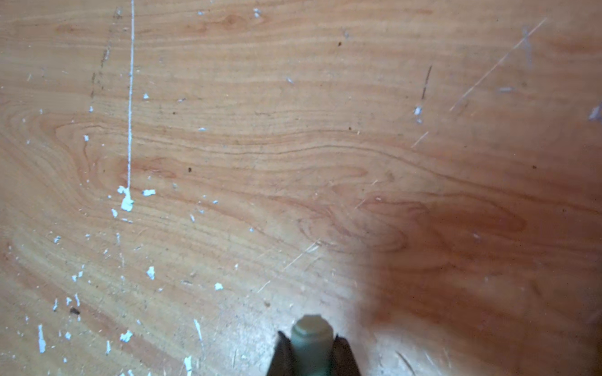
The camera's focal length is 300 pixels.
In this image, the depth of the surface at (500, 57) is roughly 9.8 centimeters.
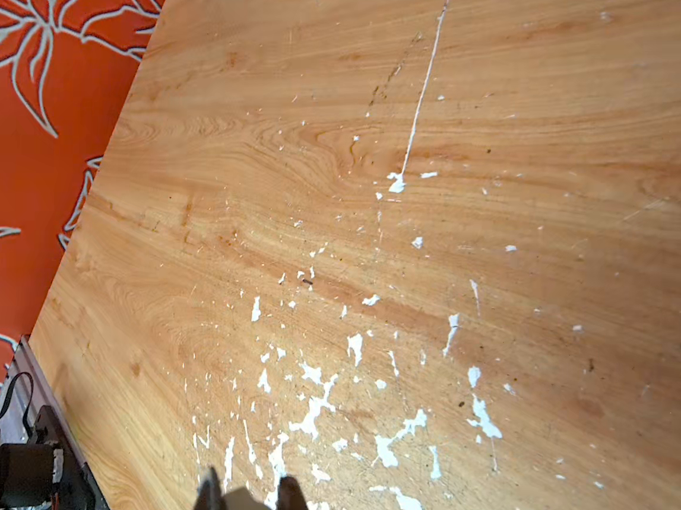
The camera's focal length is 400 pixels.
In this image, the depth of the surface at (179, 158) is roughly 46.8 centimeters.
